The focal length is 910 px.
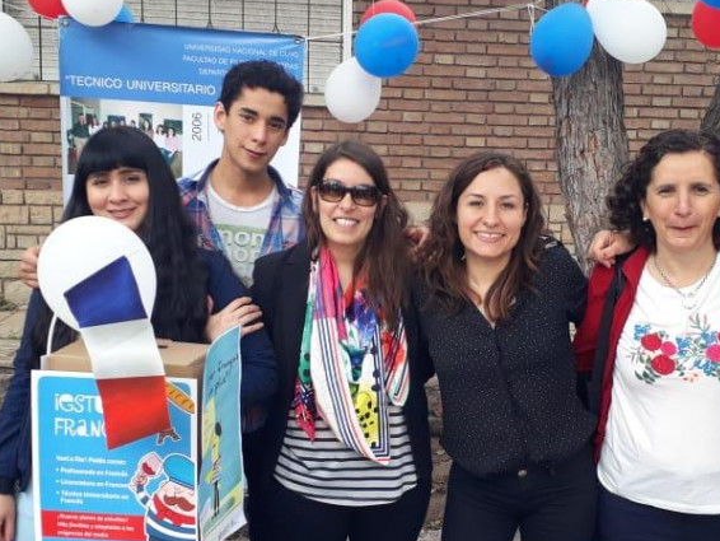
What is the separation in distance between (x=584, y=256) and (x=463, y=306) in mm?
1483

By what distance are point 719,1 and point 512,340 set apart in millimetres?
1578

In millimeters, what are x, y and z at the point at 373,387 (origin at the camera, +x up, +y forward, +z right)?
(-302, 2322, 35)

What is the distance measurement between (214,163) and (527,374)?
4.69 feet

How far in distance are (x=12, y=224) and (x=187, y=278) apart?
502cm

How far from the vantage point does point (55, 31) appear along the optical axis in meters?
6.66

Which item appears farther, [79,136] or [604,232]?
[79,136]

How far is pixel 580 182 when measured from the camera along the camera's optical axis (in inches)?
138

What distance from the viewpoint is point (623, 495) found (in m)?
2.33

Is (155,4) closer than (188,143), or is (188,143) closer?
(188,143)

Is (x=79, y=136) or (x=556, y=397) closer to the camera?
(x=556, y=397)

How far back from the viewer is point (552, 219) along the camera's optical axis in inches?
279

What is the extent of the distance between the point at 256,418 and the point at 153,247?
0.51 m

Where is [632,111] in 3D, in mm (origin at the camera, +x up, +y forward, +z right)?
(1218, 6881, 2094)

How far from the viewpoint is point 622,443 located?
2.33m

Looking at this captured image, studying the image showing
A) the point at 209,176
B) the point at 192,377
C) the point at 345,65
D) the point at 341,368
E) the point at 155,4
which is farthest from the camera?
the point at 155,4

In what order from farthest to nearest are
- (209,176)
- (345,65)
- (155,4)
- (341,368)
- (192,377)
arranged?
(155,4) > (345,65) > (209,176) > (341,368) > (192,377)

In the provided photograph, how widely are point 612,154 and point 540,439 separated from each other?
4.97 feet

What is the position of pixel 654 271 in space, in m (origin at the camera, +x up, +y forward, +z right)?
(0.00, 2.37, 0.78)

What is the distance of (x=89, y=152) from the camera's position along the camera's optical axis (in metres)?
2.24

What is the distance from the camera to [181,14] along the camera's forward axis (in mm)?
6741

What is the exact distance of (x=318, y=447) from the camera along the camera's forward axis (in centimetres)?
237

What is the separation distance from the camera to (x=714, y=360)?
2192 millimetres
